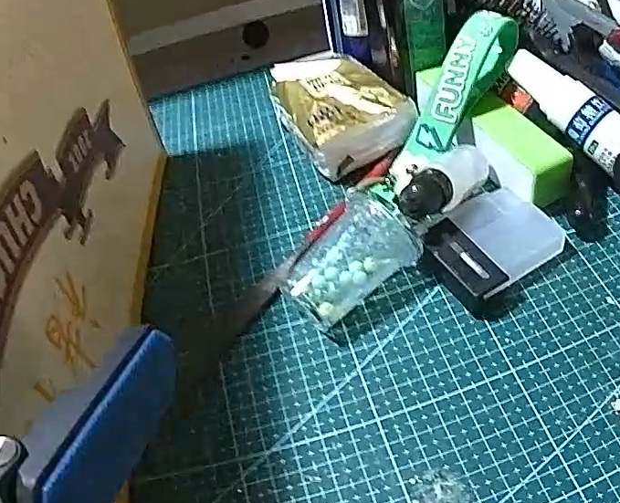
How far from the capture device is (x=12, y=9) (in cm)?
15.0

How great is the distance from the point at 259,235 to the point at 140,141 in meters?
0.08

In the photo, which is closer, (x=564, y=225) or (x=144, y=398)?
(x=144, y=398)

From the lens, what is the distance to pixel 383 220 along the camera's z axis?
0.20 m

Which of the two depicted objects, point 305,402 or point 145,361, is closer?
point 145,361

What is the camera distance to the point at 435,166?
227mm

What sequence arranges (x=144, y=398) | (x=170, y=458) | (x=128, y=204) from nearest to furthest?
(x=144, y=398)
(x=170, y=458)
(x=128, y=204)

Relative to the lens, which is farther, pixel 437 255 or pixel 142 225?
pixel 142 225

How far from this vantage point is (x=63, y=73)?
0.617 ft

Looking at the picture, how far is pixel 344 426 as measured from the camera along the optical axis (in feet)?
0.61

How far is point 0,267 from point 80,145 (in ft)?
0.25

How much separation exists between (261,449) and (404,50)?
0.651 feet

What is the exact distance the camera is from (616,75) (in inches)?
10.17

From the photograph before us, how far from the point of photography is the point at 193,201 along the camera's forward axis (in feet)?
0.91

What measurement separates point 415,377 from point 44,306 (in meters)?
0.12

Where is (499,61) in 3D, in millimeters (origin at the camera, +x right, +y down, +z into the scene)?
(86, -87, 238)

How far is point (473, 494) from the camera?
15.9 cm

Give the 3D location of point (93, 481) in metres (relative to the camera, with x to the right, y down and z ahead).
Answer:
(-0.036, 0.038, 0.082)

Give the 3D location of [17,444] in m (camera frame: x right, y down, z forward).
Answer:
(-0.048, 0.032, 0.079)

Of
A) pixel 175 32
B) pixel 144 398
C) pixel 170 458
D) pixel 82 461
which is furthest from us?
pixel 175 32

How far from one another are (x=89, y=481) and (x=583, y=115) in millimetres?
225

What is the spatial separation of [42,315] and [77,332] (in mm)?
21

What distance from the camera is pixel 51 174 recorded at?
0.17 metres
